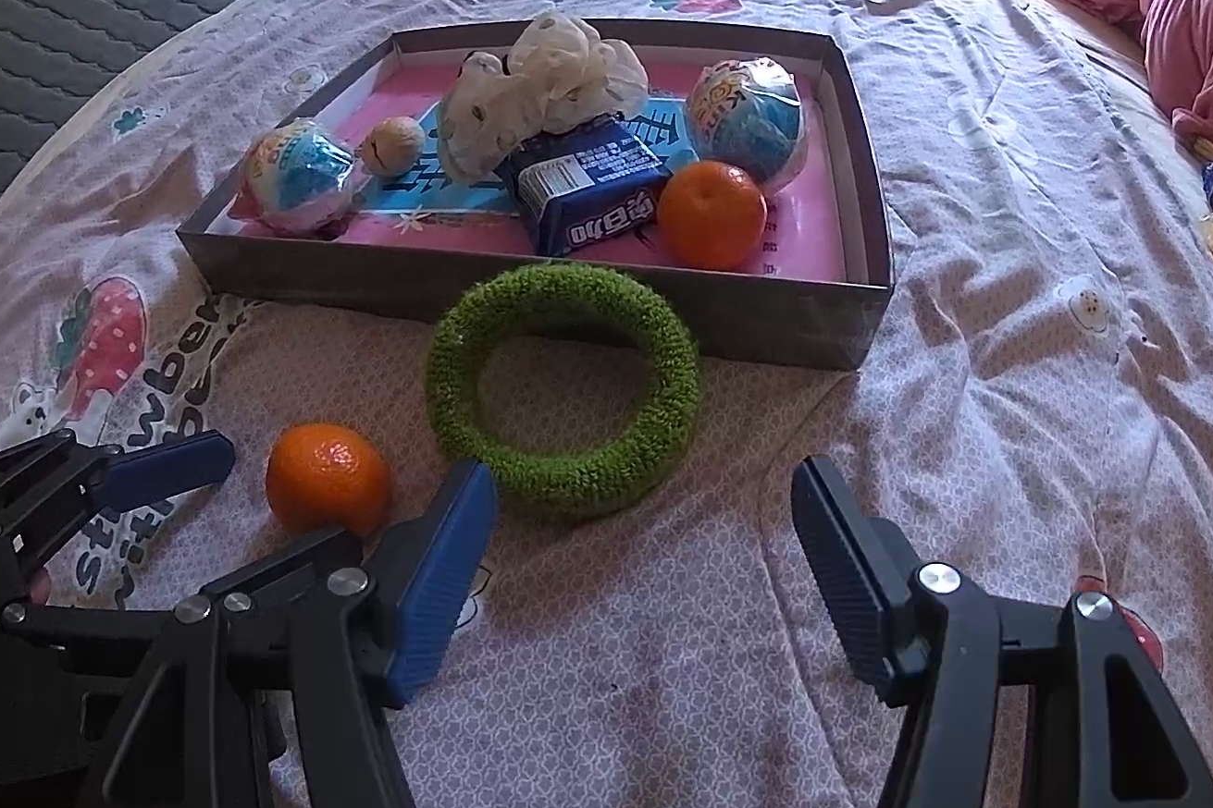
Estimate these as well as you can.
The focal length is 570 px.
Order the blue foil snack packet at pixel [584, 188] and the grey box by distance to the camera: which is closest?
The grey box is closer.
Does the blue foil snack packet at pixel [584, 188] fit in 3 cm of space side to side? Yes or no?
No.
